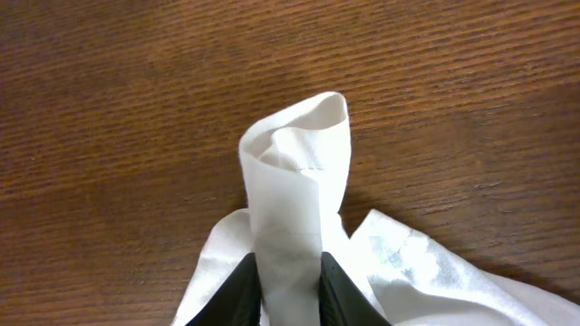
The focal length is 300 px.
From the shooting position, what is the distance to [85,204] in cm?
12.9

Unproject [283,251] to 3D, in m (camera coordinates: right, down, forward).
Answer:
(-0.002, 0.025, 0.083)

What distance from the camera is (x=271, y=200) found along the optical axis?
86 millimetres

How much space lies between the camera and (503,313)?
3.74 inches

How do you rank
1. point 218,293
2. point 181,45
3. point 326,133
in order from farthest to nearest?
1. point 181,45
2. point 326,133
3. point 218,293

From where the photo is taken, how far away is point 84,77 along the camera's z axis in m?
0.127

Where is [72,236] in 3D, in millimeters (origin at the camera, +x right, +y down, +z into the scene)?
(-98, 33, 130)

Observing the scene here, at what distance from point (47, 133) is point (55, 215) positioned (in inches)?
1.47

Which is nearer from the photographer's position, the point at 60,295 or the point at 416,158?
the point at 416,158

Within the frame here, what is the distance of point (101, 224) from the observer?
12.7cm

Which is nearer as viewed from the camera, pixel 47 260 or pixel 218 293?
pixel 218 293

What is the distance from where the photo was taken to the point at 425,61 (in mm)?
104

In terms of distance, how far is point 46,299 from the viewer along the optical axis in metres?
0.133

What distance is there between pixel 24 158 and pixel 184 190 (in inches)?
3.17

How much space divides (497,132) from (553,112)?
18mm

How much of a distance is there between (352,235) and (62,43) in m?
0.147

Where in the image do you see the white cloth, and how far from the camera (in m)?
[299,163], 0.097 m

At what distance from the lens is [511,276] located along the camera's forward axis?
0.098 m
